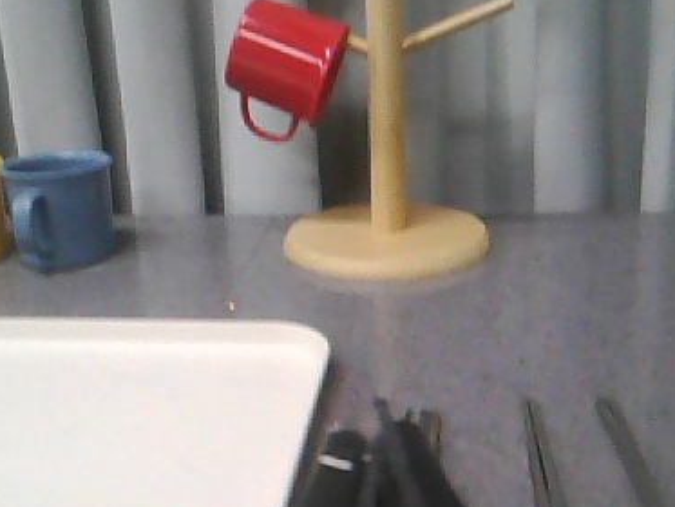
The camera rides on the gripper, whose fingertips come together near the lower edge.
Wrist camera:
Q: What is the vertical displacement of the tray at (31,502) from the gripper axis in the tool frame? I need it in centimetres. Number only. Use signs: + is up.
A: -14.4
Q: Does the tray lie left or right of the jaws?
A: left
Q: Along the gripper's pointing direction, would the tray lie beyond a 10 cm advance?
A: Yes.
